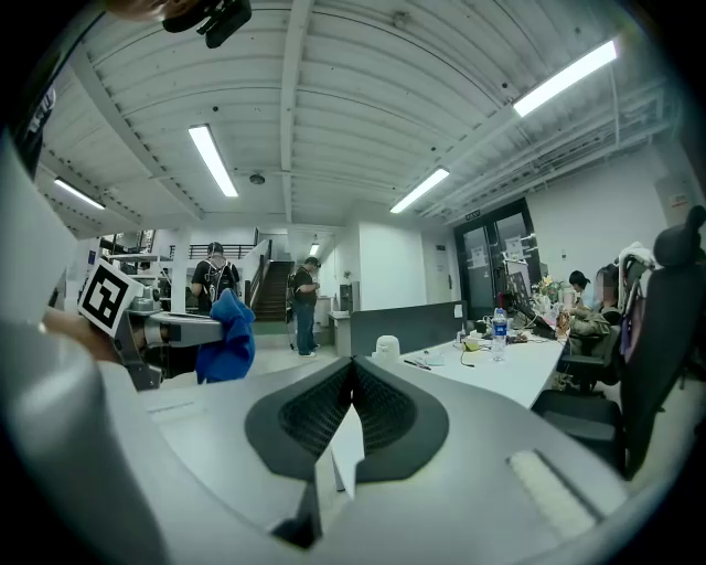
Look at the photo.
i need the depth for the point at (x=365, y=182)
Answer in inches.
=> 98.9 in.
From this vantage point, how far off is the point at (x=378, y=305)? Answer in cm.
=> 289.9 cm.
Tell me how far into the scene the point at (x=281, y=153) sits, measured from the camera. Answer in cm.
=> 161.3 cm.
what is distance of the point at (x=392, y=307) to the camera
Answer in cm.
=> 297.2 cm.
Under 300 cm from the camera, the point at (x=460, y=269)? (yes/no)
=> No.
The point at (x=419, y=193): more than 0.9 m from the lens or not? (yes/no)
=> Yes.
